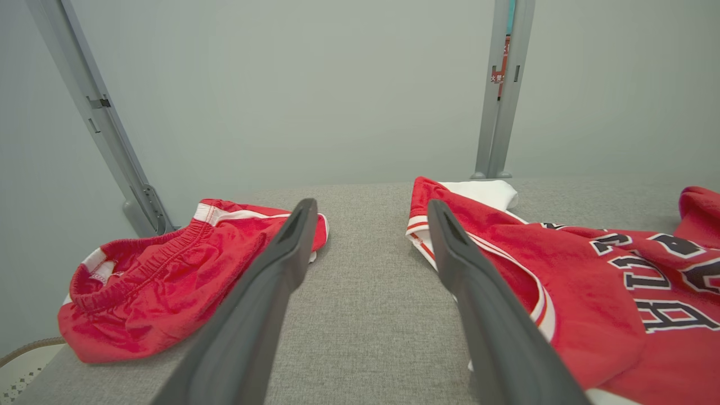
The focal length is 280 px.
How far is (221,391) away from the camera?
0.051m

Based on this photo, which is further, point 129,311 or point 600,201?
point 600,201

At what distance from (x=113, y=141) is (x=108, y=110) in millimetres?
82

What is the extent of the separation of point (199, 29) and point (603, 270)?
809mm

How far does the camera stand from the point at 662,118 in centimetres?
62.0

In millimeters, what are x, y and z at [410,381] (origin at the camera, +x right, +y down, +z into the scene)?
(34, 124, 179)

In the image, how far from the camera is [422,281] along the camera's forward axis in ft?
0.811

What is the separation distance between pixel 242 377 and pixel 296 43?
26.83 inches

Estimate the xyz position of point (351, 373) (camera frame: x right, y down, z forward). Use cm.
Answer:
(-0.6, 12.4, 18.7)

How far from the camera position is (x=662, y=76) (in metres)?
0.578

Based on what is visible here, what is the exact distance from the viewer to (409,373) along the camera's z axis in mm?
183

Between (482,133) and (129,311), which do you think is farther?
(482,133)

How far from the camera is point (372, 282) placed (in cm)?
25.2

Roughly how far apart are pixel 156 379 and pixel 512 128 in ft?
2.504

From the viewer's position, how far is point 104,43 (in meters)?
0.629

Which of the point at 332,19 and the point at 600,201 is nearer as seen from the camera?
the point at 600,201

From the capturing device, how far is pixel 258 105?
68.4 centimetres

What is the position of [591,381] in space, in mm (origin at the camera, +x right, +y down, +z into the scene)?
(123, 100, 138)

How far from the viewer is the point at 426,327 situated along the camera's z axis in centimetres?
21.0

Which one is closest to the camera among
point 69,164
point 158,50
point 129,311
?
point 129,311

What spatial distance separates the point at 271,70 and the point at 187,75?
216 mm

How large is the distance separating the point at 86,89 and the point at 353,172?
0.698 m

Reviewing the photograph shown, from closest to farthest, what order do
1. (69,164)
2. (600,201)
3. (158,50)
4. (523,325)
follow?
1. (523,325)
2. (600,201)
3. (69,164)
4. (158,50)
